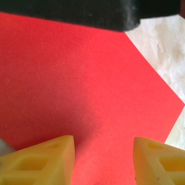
The end effector points straight at the sheet at (72, 79) after shifting 0.018 meters to the left and 0.024 meters up.
The fingertips would come level with the sheet at (72, 79) after a forward move of 0.025 meters.
